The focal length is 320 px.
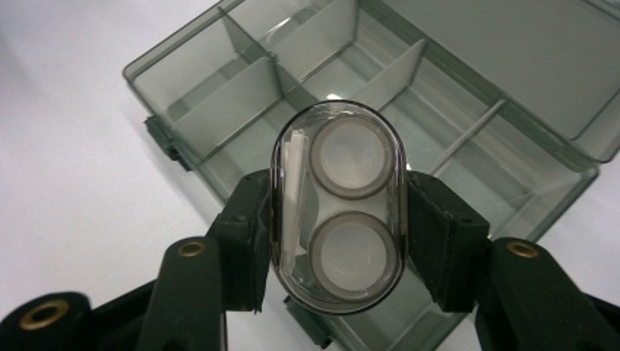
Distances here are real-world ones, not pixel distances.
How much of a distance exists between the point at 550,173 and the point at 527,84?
0.195 feet

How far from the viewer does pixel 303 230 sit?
8.3 centimetres

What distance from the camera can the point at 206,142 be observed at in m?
0.180

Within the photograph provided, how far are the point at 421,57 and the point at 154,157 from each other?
16.7 centimetres

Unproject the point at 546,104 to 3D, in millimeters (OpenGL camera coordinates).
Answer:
(138, 41, -184)

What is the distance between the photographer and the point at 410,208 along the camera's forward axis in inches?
3.27

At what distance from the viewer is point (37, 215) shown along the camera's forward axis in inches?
7.44

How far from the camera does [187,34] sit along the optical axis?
0.572 ft

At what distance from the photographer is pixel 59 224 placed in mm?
186

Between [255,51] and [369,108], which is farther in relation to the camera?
[255,51]

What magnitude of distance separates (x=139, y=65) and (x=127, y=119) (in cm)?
5.1

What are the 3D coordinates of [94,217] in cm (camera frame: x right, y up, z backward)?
(-12.7, -2.5, -18.6)

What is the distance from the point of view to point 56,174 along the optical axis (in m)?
0.197

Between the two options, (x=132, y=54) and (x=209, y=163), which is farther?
(x=132, y=54)

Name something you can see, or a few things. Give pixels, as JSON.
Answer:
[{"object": "small clear case", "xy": [338, 204]}]

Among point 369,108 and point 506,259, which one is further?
point 369,108

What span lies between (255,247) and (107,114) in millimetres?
193

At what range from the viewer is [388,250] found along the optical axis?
7.9 centimetres
